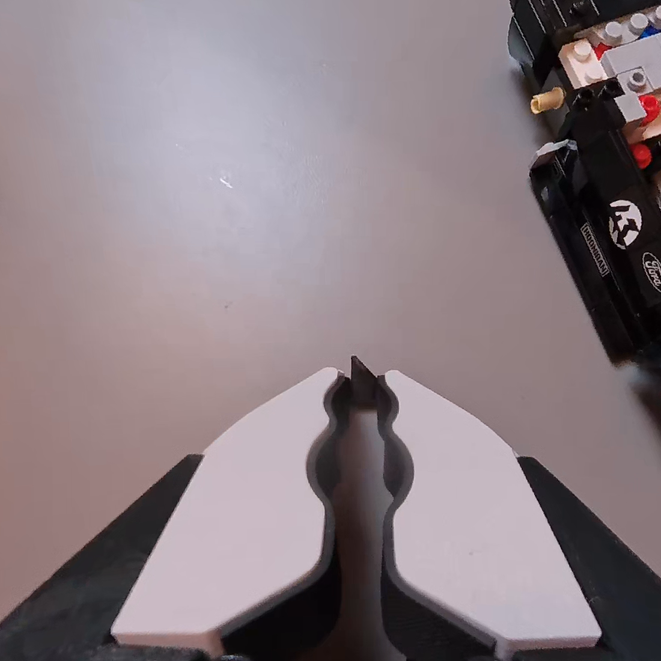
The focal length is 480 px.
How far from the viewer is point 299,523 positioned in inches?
2.96

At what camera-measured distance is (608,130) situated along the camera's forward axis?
0.136 metres

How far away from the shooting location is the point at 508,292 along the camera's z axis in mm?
152

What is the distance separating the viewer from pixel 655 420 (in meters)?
0.137

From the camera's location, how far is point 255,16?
0.606 ft

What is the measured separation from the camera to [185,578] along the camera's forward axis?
66mm

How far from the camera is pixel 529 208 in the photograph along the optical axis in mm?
160

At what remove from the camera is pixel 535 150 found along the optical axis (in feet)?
0.545

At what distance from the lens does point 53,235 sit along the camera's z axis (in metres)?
0.164
